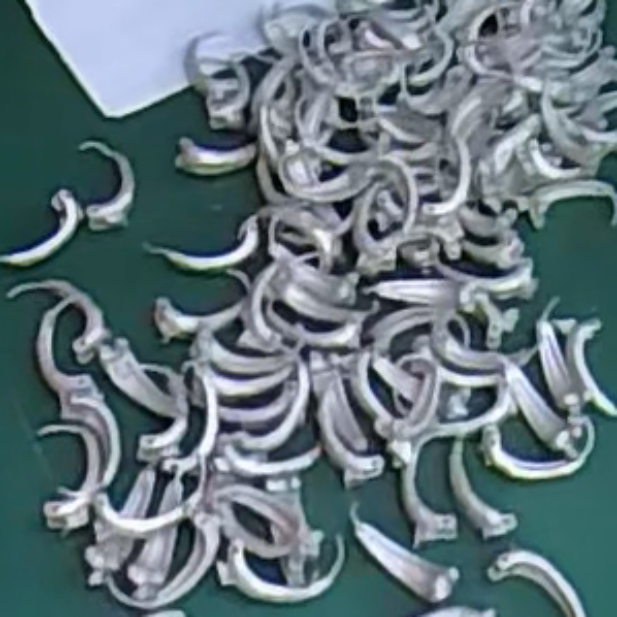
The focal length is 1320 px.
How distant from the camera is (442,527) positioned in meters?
0.246

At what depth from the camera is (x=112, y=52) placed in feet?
0.984

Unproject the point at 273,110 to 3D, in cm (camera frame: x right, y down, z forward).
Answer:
(-0.8, -4.3, 28.4)

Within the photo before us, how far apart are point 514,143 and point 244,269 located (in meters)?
0.065

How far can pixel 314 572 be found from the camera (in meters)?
0.240

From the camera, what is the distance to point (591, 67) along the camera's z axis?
0.300 m

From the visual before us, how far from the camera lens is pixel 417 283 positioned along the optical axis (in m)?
0.268

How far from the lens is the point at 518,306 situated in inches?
10.60

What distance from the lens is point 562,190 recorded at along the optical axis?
0.925ft

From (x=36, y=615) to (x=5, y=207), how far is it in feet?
0.289

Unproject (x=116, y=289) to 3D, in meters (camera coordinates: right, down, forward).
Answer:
(-0.039, -0.004, 0.268)

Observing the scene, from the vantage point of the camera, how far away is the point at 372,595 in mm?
241

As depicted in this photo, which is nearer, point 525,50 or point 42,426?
point 42,426

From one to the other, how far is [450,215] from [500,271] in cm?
1.5

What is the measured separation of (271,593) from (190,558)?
0.015 metres

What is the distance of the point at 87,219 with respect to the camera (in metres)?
0.274

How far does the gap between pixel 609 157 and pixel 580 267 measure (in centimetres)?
2.9

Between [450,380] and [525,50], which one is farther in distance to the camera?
[525,50]

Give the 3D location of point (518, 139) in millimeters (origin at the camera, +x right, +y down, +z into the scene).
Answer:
(45, -36, 282)

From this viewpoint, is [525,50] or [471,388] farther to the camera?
[525,50]

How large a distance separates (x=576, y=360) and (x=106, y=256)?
0.097 m
